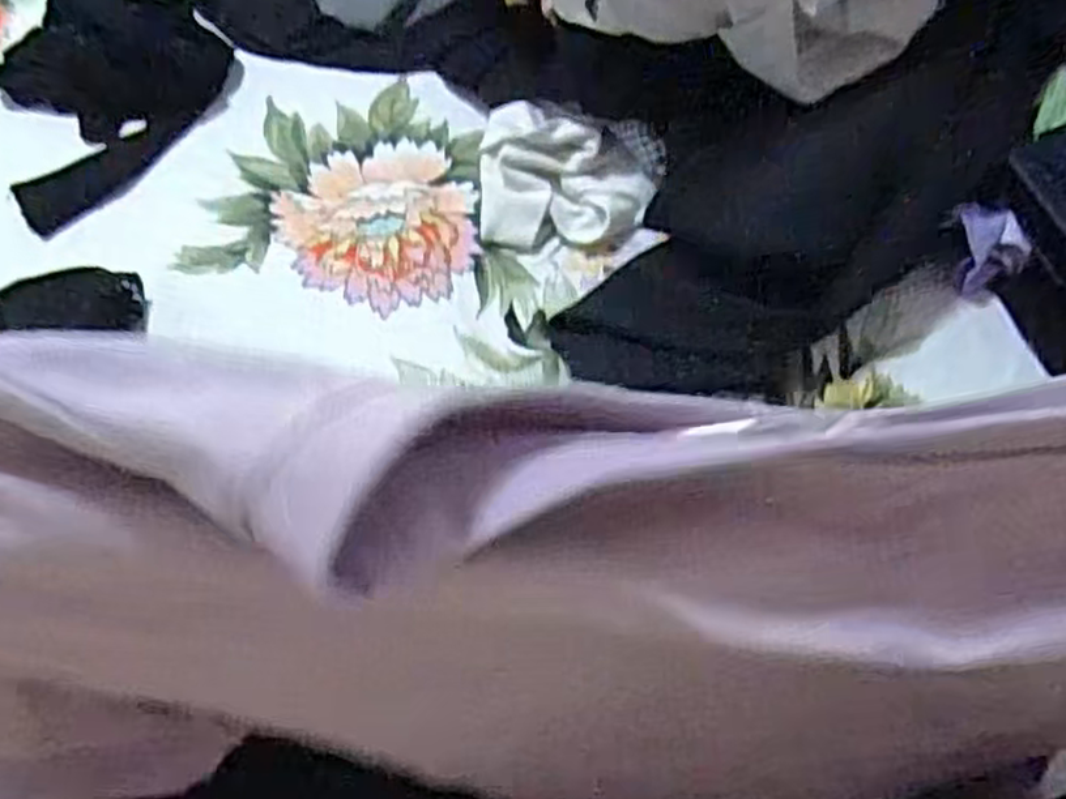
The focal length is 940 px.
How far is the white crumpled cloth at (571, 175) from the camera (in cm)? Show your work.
Edges: (480, 175), (660, 175)
Actual size ~ 13.5 cm
Size in the image = 660 - 480 = 180 px
Depth = focal length * actual size / size in the image = 940 * 13.5 / 180 = 70.5 cm
